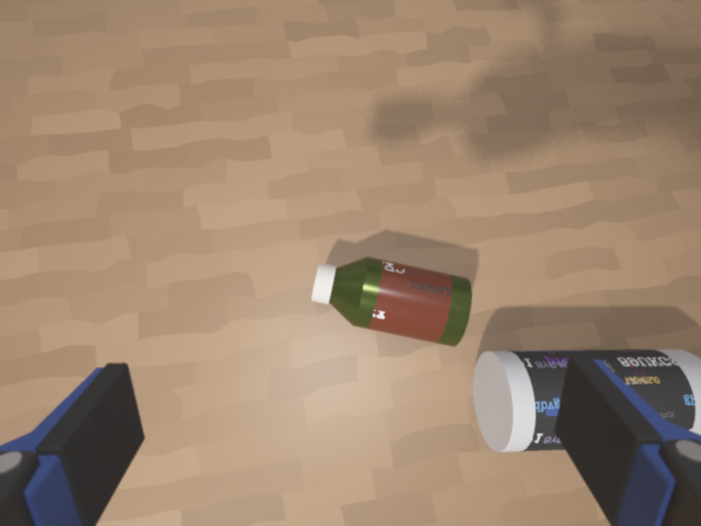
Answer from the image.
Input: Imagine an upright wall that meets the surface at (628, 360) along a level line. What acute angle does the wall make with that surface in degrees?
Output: 44
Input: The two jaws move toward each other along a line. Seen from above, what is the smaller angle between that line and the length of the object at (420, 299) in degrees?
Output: 12
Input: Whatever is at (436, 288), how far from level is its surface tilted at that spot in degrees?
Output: 15
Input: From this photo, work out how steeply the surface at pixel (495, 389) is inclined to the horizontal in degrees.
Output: 90
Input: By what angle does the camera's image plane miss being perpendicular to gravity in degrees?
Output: 18
